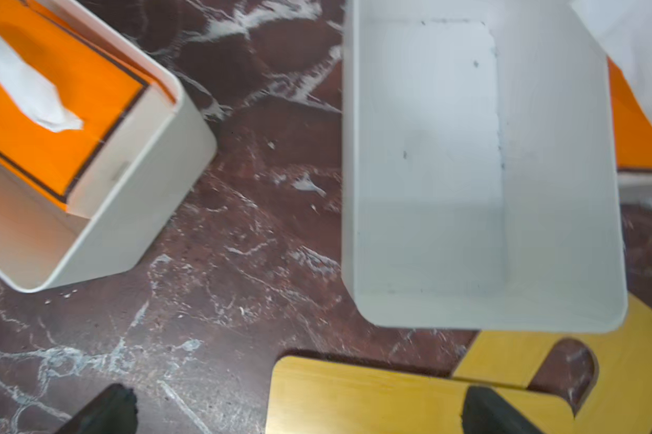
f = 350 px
<question>From the fingertips, how far forward (along the gripper axis) is the box at x=169, y=160 (inches)? Answer in JSON.</question>
<answer>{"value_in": 5.2}</answer>
<question>How far are the pincers' tips from the tissue pack at x=71, y=164 (inches)? Answer in JSON.</question>
<answer>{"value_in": 7.0}</answer>
<question>What's the left-right and up-down distance between where the gripper is pointing and the box at x=169, y=160 (inches)? Answer in JSON. Use signs: + is right and down.</question>
<answer>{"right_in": -3.0, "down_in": -0.7}</answer>
